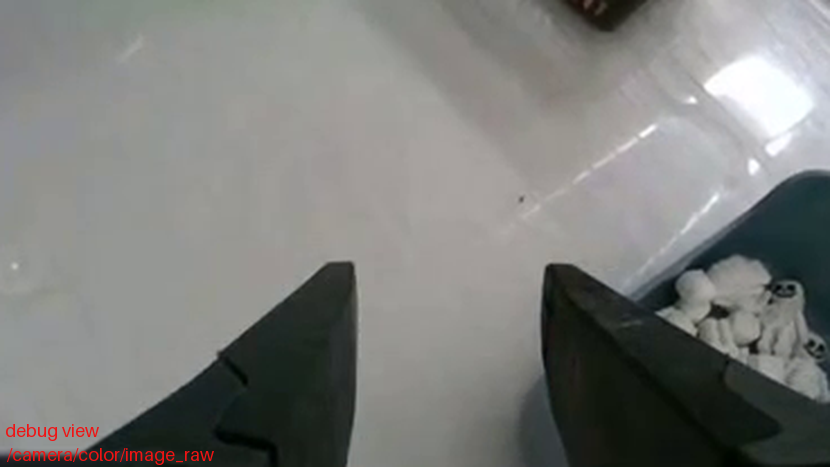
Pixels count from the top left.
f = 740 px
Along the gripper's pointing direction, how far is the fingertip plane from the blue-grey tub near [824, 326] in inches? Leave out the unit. 5.9
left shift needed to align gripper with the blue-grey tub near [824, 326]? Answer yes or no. No.
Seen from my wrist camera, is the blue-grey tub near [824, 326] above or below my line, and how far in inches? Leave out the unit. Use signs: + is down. 3.7
